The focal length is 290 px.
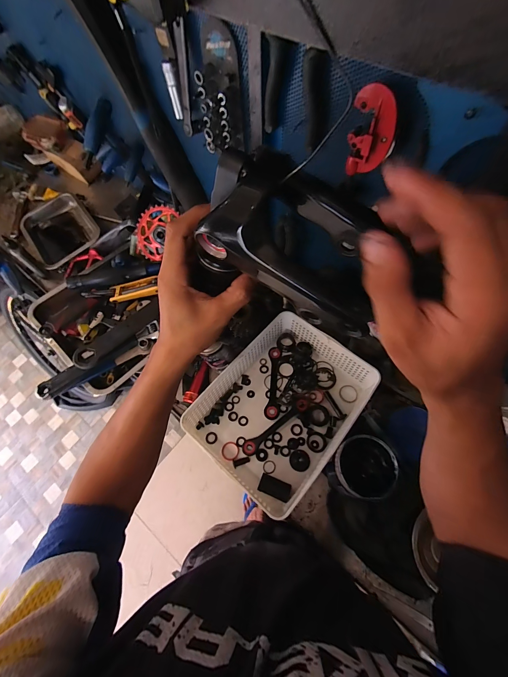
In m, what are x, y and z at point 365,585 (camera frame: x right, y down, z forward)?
(0.192, 0.424, 0.504)

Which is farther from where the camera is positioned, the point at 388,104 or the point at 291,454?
the point at 291,454

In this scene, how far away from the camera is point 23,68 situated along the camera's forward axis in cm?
78.7

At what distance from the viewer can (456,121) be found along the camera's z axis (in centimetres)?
30.6

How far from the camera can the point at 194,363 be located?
0.69 meters

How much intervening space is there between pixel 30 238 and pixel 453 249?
1096 mm

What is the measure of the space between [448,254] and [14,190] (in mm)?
1336

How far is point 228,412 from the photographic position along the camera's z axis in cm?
61.5

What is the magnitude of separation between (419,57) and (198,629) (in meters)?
0.52

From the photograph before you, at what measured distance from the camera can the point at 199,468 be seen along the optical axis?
1393 millimetres

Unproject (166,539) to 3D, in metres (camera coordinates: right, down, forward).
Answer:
(-0.375, 0.860, 1.257)

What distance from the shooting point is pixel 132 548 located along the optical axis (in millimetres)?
1386

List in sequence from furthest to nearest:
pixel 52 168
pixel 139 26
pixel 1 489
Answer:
1. pixel 1 489
2. pixel 52 168
3. pixel 139 26

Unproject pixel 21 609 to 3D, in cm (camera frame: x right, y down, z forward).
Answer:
(-18.0, 21.0, 22.8)

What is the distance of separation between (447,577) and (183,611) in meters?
0.24

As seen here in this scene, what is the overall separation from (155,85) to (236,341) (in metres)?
0.50

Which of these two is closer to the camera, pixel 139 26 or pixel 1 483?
pixel 139 26

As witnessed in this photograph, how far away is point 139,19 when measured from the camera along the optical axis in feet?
1.54

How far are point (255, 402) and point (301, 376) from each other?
117 millimetres

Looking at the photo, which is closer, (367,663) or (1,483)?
(367,663)

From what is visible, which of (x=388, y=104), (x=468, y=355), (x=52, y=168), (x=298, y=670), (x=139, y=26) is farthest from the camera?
(x=52, y=168)

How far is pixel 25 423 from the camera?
151.2 centimetres

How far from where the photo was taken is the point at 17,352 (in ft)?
5.52
